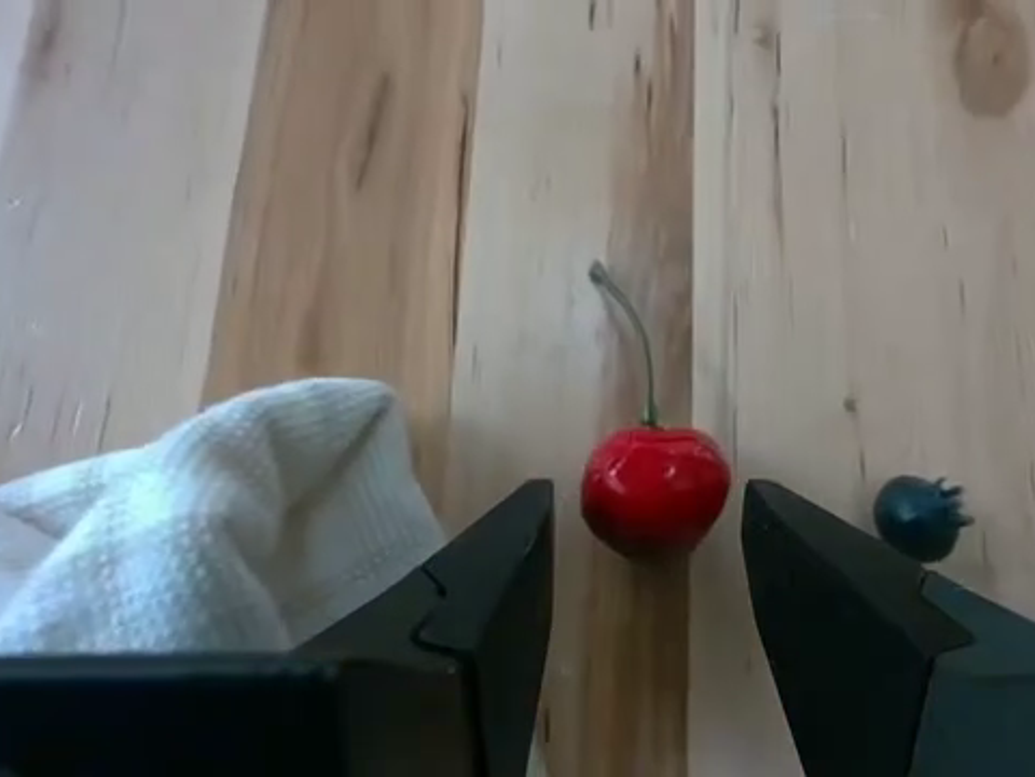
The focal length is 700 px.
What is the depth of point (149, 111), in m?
0.132
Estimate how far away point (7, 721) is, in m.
0.035
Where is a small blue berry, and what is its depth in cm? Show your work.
Pixel: (919, 516)
Opposite edges: (882, 486), (956, 538)
Size in pixels = √((956 − 882)² + (538 − 486)²) = 90 px
Actual size ≈ 1.4 cm
Depth = focal length × actual size / size in pixels = 700 × 1.4 / 90 = 10.9 cm
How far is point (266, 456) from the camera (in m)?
0.093
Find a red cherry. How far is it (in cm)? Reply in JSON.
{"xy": [654, 486], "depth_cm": 11.0}
